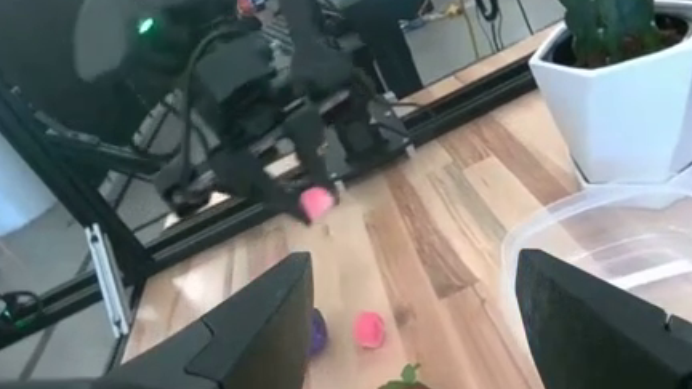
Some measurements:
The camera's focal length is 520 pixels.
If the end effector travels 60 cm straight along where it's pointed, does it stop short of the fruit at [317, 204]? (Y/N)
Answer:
N
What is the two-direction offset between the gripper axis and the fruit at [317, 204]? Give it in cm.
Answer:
left by 5, down by 10
